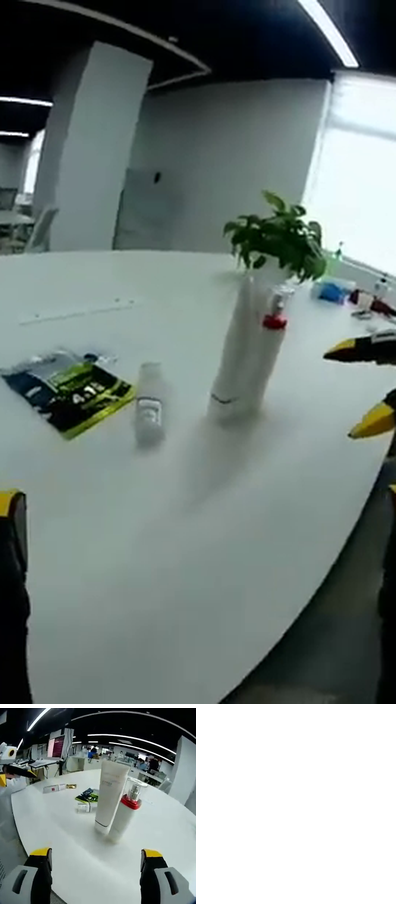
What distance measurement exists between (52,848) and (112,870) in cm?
15.3

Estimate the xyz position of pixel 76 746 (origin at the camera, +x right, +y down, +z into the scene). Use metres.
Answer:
(-1.376, -3.994, 4.577)

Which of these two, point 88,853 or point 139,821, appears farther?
point 139,821

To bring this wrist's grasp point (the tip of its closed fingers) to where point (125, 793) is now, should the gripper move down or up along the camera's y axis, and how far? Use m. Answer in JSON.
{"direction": "up", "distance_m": 0.086}

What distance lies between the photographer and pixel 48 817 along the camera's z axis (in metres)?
0.258

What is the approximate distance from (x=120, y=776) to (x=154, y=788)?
926mm

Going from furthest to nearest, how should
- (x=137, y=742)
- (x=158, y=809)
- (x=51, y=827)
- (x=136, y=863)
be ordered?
(x=137, y=742) > (x=158, y=809) > (x=51, y=827) > (x=136, y=863)

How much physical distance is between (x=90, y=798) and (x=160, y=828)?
34.6 cm

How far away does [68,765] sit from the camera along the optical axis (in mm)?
3401

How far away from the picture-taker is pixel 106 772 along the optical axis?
16.4cm

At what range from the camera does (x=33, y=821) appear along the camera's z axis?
0.743 feet

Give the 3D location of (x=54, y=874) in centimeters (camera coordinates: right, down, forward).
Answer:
(-9.0, 14.4, 12.0)

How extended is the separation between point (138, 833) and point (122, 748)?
6.460 metres

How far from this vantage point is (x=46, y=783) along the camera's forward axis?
496 millimetres

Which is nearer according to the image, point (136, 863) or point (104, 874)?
point (104, 874)

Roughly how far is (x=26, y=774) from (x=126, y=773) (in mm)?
325

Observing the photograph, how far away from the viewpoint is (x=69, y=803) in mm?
343

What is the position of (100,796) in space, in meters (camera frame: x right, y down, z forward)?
(0.006, -0.022, 0.193)

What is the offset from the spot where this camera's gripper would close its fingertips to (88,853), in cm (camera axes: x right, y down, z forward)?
(-2.7, 5.2, 5.9)

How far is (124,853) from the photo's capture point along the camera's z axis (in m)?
0.193

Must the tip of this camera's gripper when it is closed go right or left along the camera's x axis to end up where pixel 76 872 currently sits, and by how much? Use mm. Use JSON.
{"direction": "left", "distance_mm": 47}

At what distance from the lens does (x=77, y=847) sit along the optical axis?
191mm

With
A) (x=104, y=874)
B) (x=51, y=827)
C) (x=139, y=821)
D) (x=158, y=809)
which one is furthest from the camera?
(x=158, y=809)

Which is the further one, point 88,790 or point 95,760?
point 95,760

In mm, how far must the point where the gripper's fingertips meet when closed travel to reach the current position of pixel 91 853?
81

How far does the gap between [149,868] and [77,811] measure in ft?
0.931

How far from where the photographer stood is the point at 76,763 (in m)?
3.553
